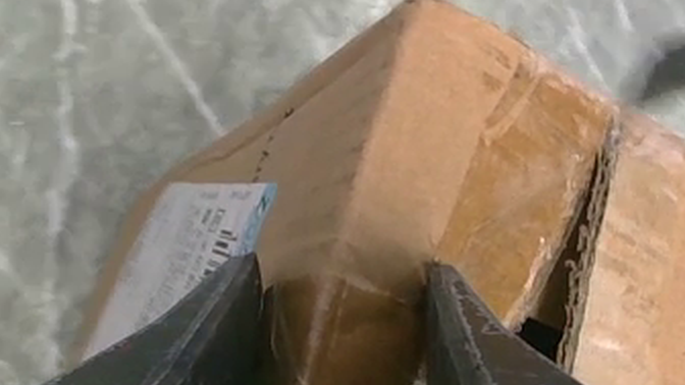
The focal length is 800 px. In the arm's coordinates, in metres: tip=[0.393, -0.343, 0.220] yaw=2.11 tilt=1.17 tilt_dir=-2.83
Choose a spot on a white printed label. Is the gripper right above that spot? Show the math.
White printed label: pixel (200, 225)
Where the gripper would land: (340, 279)
Error right in the image ~ -0.008 m
Error up in the image ~ 0.019 m
Image right, in the arm's axes = (cos(yaw), sin(yaw)) = (cos(2.11), sin(2.11)) = (-0.513, 0.858)
Image up, in the arm's axes = (-sin(yaw), cos(yaw)) = (-0.858, -0.513)
Move = error right * image right + error up * image up = -0.008 * (-0.513, 0.858) + 0.019 * (-0.858, -0.513) = (-0.012, -0.017) m
Target = tip + move = (0.393, -0.343) + (-0.012, -0.017) = (0.381, -0.360) m
Distance to move = sqrt((-0.012)**2 + (-0.017)**2) = 0.021 m
Lined up (within 0.02 m)? 0.021 >= 0.02, so no
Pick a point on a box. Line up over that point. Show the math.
Box: pixel (437, 143)
Where the gripper would land: (340, 279)
Error right in the image ~ 0.011 m
Error up in the image ~ 0.024 m
Image right, in the arm's axes = (cos(yaw), sin(yaw)) = (cos(2.11), sin(2.11)) = (-0.513, 0.858)
Image up, in the arm's axes = (-sin(yaw), cos(yaw)) = (-0.858, -0.513)
Move = error right * image right + error up * image up = 0.011 * (-0.513, 0.858) + 0.024 * (-0.858, -0.513) = (-0.026, -0.003) m
Target = tip + move = (0.393, -0.343) + (-0.026, -0.003) = (0.367, -0.346) m
Distance to move = sqrt((-0.026)**2 + (-0.003)**2) = 0.026 m
Lined up before moving (within 0.02 m)? 0.026 >= 0.02, so no
